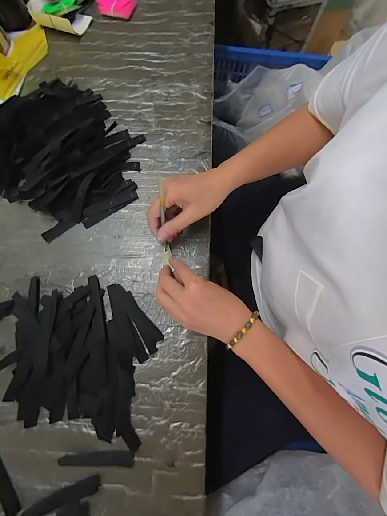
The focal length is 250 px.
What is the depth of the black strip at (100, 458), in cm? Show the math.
Edge pixels: (58, 458), (134, 458)
Real size: about 9.3 cm
Apparent size = 134 - 58 = 76 px
Depth = focal length * real size / apparent size = 250 * 9.3 / 76 = 30.6 cm
